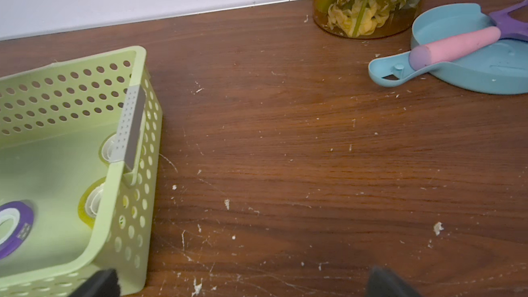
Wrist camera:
I need the distance between the fingertips and the blue dustpan at column 512, row 66. I need it in cm. 36.9
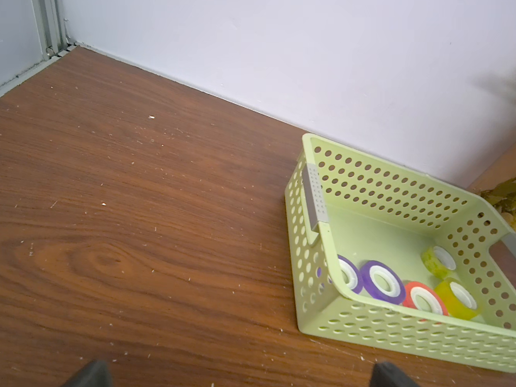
I need the distance between the fingertips and the purple roll at column 381, row 282. I need it in cm. 27.0
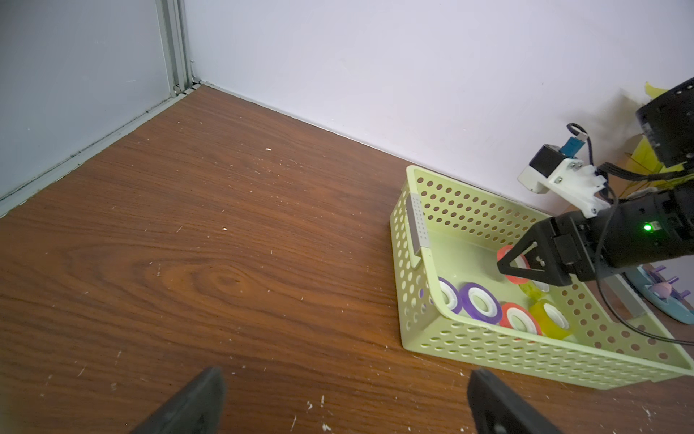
I need the distance between the fingertips and the purple roll at column 478, row 302. I need it in cm. 27.8
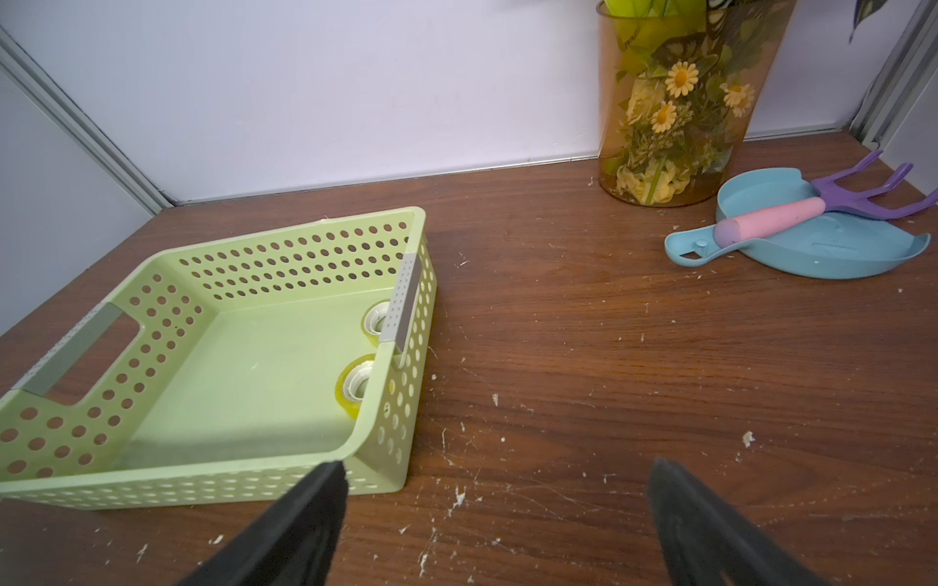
I need the distance between the fingertips and the blue dustpan at column 842, row 245. I need it in cm. 37.4
